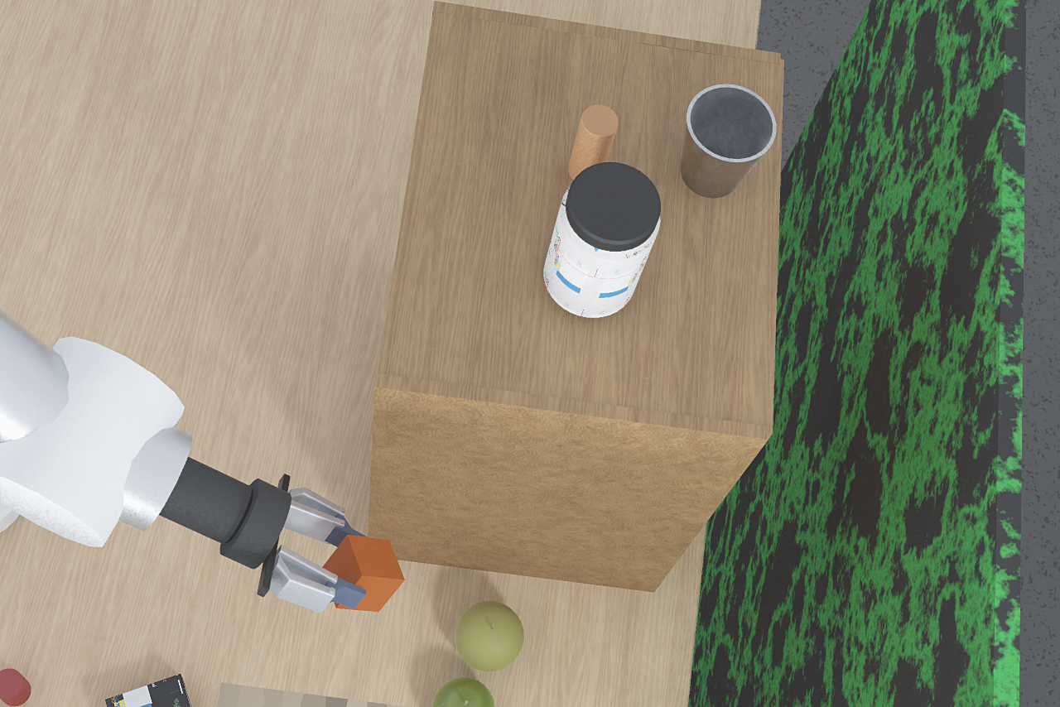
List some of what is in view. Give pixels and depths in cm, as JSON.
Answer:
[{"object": "jar", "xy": [602, 239], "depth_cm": 106.8}]

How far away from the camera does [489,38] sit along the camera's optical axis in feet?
4.20

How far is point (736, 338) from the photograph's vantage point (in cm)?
118.9

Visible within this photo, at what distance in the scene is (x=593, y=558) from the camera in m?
1.49

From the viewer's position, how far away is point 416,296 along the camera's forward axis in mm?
1171

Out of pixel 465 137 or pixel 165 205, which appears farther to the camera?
pixel 165 205

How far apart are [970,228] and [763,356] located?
0.31m

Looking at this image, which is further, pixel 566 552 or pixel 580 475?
pixel 566 552

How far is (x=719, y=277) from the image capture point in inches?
47.61

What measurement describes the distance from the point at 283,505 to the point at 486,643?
41.7cm

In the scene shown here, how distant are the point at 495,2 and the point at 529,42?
61.2 cm

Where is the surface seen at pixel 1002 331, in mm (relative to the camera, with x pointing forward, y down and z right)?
(1238, -18, 396)

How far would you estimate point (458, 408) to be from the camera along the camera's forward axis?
3.802 feet

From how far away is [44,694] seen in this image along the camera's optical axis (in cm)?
146.5

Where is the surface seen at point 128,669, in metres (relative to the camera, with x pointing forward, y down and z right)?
(1.484, 0.317, -0.403)

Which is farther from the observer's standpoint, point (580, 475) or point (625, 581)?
point (625, 581)

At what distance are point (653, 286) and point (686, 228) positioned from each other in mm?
63

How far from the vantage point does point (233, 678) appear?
1493mm
